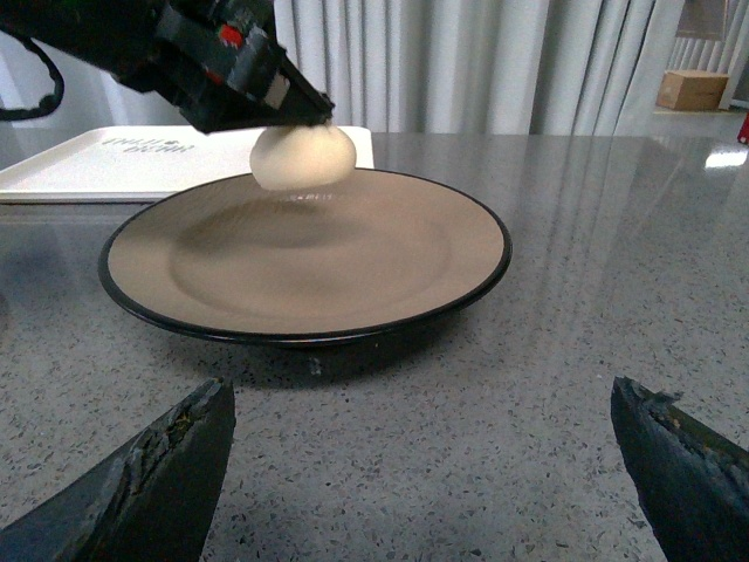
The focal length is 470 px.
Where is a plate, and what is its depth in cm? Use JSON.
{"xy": [372, 252], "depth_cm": 30.1}
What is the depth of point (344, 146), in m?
0.30
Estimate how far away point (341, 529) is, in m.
0.16
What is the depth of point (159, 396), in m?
0.22
